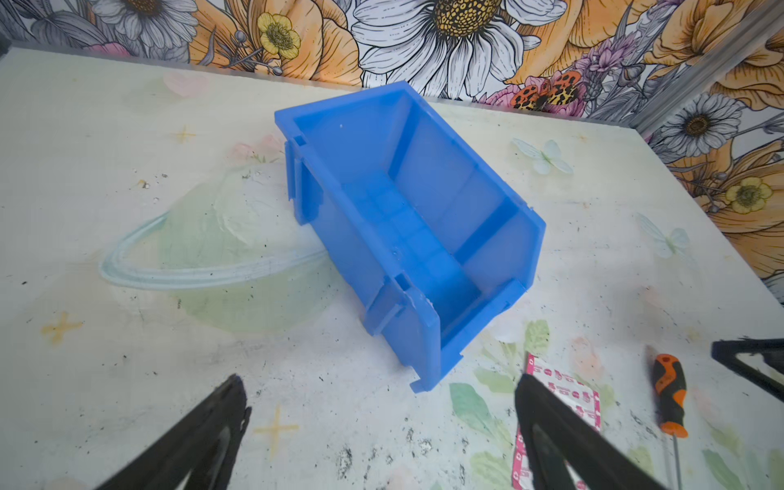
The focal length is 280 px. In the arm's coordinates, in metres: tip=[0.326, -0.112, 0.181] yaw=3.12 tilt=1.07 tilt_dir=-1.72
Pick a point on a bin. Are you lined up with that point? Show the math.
Bin: pixel (335, 237)
Going straight down, the gripper lands at: (334, 417)
Error right in the picture ≈ -0.017 m
Error up in the picture ≈ 0.133 m
Picture right, in the arm's axes = (cos(yaw), sin(yaw)) = (cos(3.12), sin(3.12)) = (-1.000, 0.022)
Picture up, in the arm's axes = (-sin(yaw), cos(yaw)) = (-0.022, -1.000)
Move = error right * picture right + error up * picture up = -0.017 * (-1.000, 0.022) + 0.133 * (-0.022, -1.000) = (0.014, -0.133) m
Target = tip + move = (0.326, -0.112) + (0.014, -0.133) = (0.340, -0.245) m
Distance to move = sqrt(0.014^2 + (-0.133)^2) = 0.134 m
Lined up (within 0.02 m)? 0.134 >= 0.02, so no
